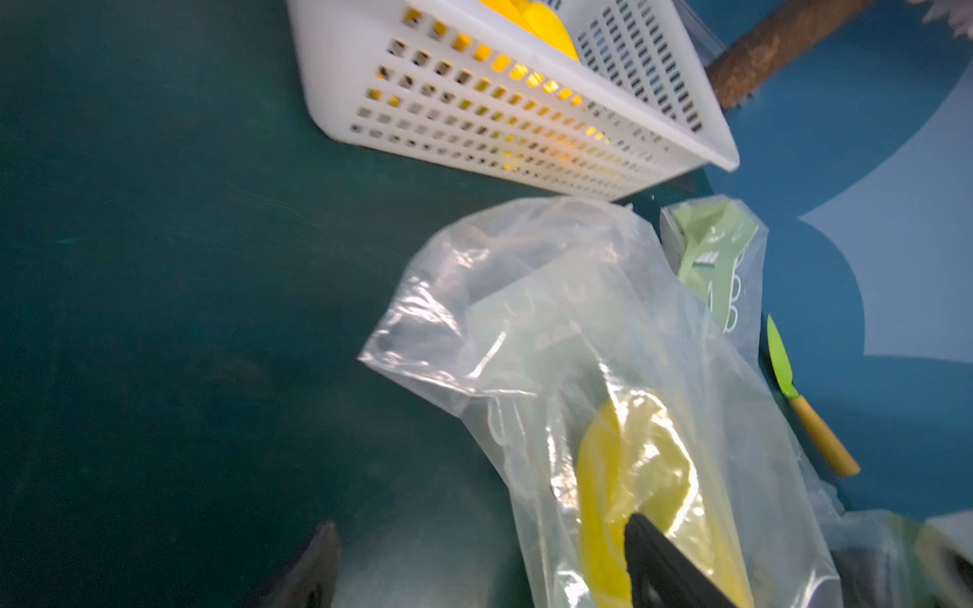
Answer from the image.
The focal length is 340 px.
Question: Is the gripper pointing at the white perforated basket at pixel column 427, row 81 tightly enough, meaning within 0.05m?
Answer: No.

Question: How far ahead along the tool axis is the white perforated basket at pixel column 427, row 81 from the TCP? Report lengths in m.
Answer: 0.117m.

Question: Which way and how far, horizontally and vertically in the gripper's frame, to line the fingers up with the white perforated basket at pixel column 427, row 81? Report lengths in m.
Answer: Left: 0.024m, up: 0.106m.

